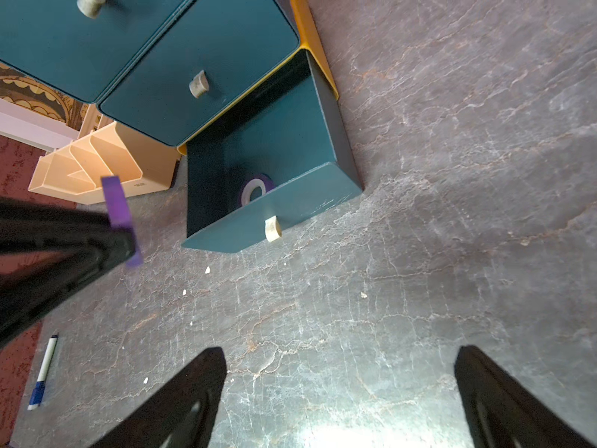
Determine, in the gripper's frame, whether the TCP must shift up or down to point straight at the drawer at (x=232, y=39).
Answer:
up
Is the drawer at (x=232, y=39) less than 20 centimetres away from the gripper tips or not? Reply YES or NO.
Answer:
NO
